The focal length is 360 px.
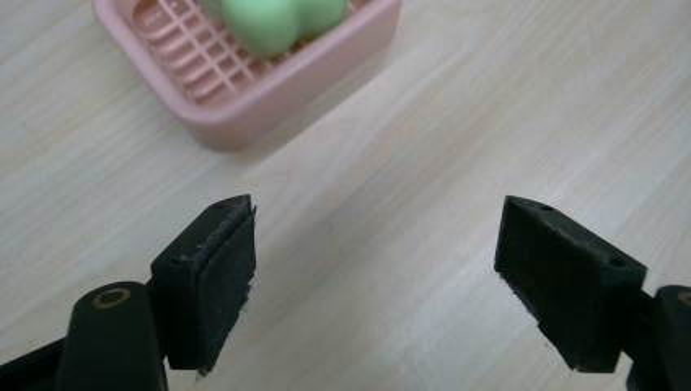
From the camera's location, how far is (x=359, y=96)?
17.8 cm

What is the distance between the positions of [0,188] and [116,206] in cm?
5.2

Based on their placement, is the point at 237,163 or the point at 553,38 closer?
the point at 237,163

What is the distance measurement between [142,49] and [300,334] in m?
0.14

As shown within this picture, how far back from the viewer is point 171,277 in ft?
0.21

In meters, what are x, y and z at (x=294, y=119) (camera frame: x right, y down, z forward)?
(-0.025, -0.037, 0.173)

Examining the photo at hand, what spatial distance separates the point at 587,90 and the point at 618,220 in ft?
0.23

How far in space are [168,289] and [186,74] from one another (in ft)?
0.41

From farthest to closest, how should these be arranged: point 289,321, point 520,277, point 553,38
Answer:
1. point 553,38
2. point 289,321
3. point 520,277

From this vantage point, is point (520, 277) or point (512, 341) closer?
point (520, 277)

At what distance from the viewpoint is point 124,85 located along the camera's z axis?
170 mm

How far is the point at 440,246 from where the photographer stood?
0.557 ft

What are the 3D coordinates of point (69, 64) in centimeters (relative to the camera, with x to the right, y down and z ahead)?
(-13.4, -6.4, 17.0)

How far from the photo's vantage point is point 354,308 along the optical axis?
16.3 cm

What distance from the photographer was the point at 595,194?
0.18 m

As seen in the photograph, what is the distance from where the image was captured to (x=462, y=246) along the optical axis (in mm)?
170

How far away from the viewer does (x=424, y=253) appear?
16.9cm

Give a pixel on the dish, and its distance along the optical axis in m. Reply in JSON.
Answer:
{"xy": [237, 98], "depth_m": 0.140}
